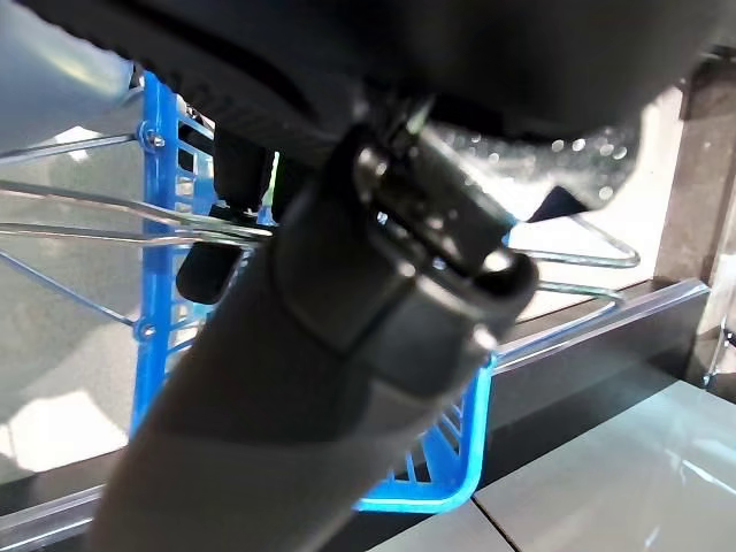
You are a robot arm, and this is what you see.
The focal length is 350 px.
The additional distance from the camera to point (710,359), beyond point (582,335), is 32.0 centimetres.
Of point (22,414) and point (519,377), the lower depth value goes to point (22,414).
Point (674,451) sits 79.7 centimetres from the camera.
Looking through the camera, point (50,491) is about 45.5 centimetres away.
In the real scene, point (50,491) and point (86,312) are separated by 24.6 centimetres, point to point.
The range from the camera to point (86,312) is 48.3 centimetres.
